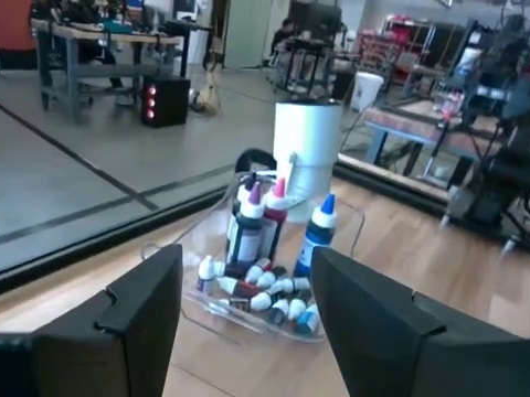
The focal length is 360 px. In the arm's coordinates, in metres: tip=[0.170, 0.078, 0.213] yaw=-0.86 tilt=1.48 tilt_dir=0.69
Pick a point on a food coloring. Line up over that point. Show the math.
Food coloring: at (267, 248)
Spot straight below the gripper: below the image
Gap right in the image ≈ 0.091 m
Gap up in the image ≈ 0.310 m
Image right, in the arm's axes = (cos(yaw), sin(yaw)) = (cos(-0.86), sin(-0.86)) = (0.652, -0.758)
Image up, in the arm's axes = (-sin(yaw), cos(yaw)) = (0.758, 0.652)
Move = gap right · image right + gap up · image up = 0.091 · (0.652, -0.758) + 0.310 · (0.758, 0.652) = (0.294, 0.133) m
New position = tip + move = (0.170, 0.078) + (0.294, 0.133) = (0.464, 0.211) m
Length of the move = √(0.294² + 0.133²) = 0.323 m
Lined up before the move (within 0.02 m)? 0.323 ≥ 0.02, so no
